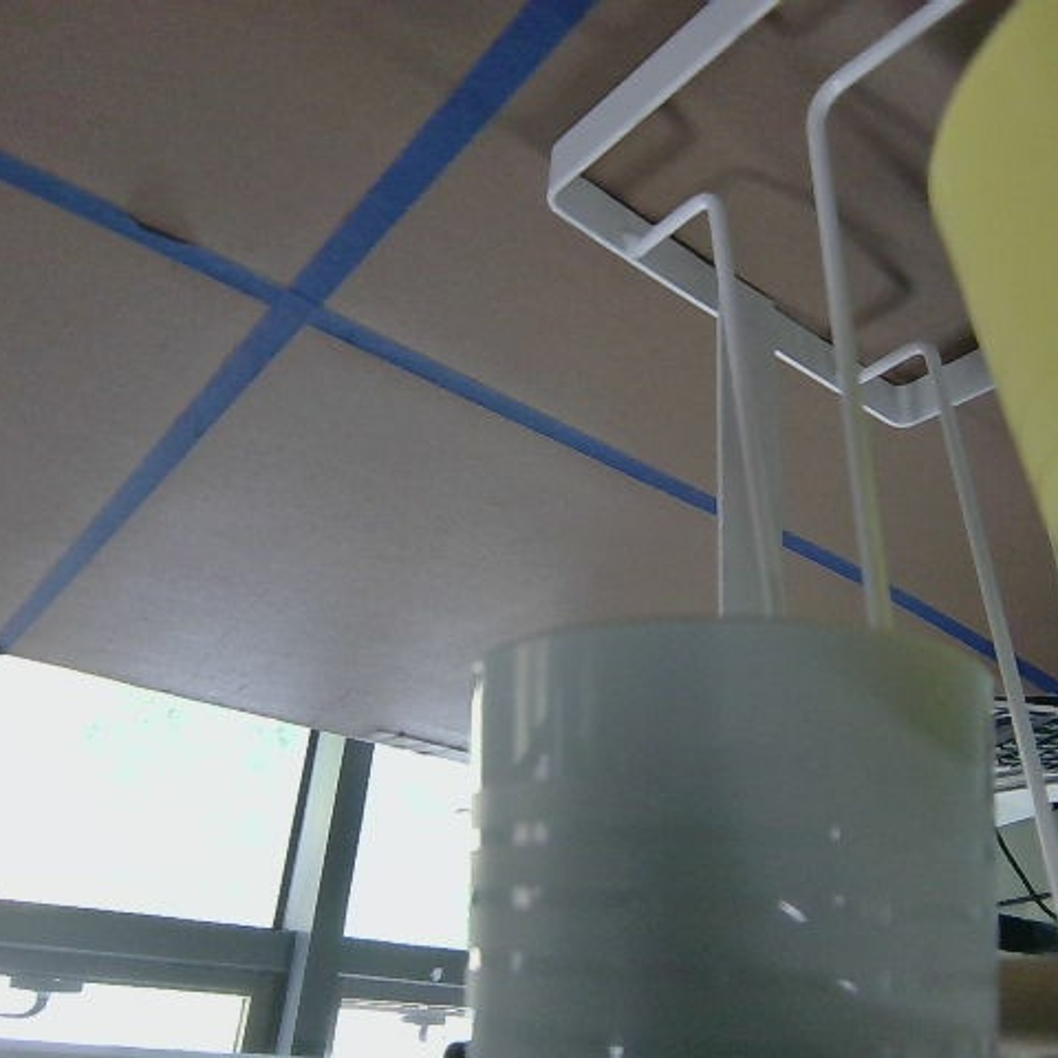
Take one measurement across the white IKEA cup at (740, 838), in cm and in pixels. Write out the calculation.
Real size ≈ 5.6 cm
Edges: (479, 838), (988, 838)
Apparent size = 988 - 479 = 509 px
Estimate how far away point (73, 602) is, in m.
0.48
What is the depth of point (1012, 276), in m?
0.11
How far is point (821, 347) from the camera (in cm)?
28.2
